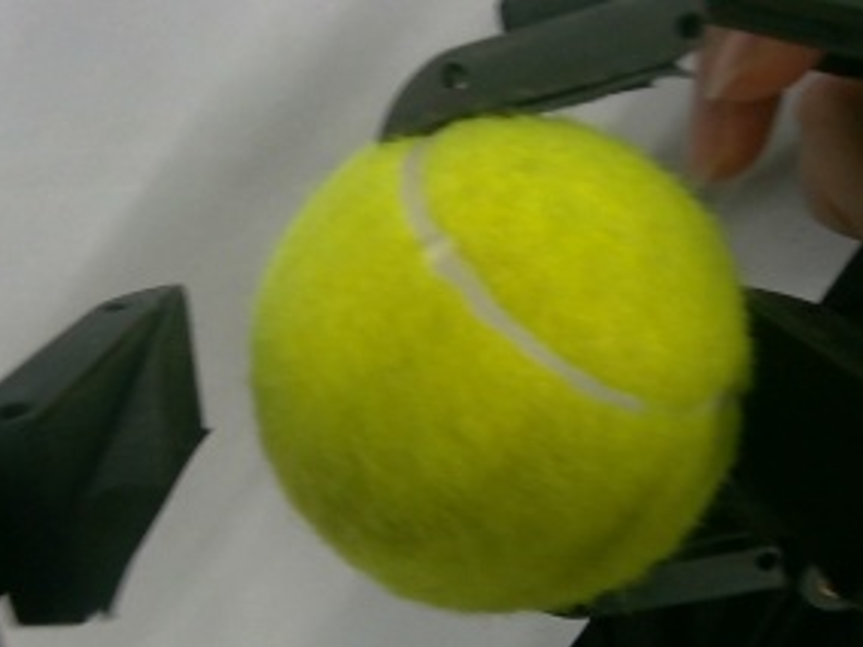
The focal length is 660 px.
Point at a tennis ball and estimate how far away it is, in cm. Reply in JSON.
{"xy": [499, 350], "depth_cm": 7.7}
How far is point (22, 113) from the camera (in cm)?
15.2
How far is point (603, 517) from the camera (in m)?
0.082
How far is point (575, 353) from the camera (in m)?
0.077
